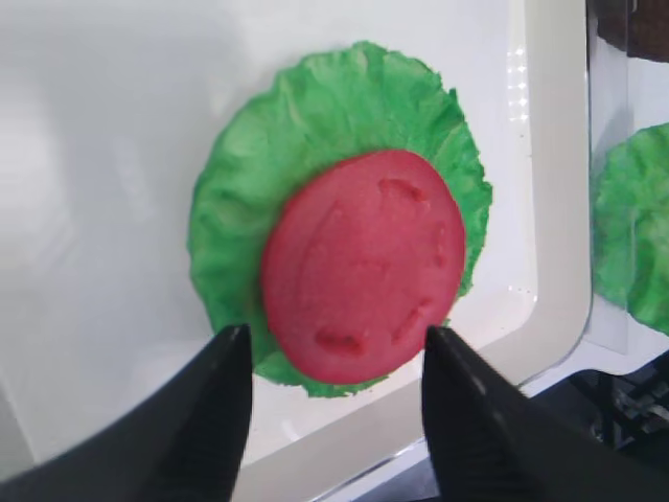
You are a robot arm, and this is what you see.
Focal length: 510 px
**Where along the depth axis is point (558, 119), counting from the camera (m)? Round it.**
about 0.25 m

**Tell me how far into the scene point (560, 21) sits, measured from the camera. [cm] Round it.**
about 23 cm

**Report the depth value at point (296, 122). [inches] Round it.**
about 6 in

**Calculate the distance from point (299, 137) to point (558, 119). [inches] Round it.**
about 6 in

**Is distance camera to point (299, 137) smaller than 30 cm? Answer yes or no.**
yes

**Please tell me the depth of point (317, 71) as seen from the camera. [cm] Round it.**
about 16 cm

